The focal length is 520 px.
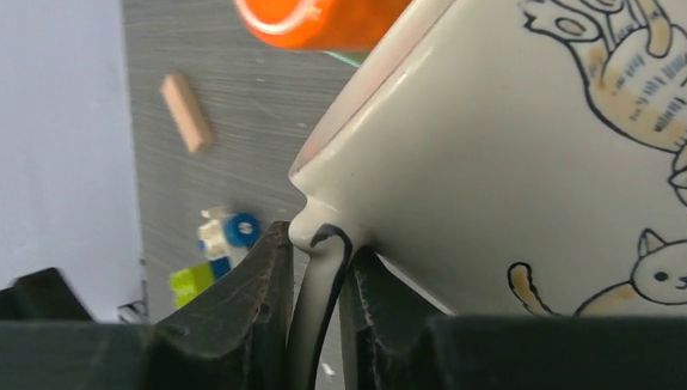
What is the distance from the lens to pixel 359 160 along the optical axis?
0.111m

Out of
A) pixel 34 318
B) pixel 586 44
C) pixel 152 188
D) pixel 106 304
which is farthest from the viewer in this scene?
pixel 106 304

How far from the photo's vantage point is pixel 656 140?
10.8 cm

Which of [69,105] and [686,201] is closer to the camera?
[686,201]

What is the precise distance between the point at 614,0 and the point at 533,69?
21mm

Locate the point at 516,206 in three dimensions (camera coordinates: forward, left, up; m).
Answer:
(0.113, -0.037, -0.002)

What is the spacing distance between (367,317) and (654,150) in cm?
7.2

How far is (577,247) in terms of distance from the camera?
0.116 meters

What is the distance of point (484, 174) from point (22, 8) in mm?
608

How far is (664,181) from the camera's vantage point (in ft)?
0.364

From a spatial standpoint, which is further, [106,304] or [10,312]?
[106,304]

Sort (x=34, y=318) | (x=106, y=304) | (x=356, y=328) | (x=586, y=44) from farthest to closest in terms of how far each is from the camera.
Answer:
(x=106, y=304) > (x=34, y=318) > (x=586, y=44) > (x=356, y=328)

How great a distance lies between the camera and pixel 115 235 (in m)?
0.676

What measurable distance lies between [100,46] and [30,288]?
45.6 centimetres

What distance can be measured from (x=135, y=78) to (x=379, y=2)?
15.76 inches

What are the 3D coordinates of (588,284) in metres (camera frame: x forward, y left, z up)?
(0.119, -0.055, -0.020)

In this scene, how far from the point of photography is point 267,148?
0.404 meters

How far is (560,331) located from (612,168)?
87mm

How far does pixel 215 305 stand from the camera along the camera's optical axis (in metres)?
0.087

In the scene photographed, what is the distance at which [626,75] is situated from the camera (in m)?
0.105

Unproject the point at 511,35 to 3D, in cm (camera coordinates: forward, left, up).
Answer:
(10.1, -3.3, 3.1)

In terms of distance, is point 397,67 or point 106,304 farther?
point 106,304

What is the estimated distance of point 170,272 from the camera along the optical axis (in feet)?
1.879
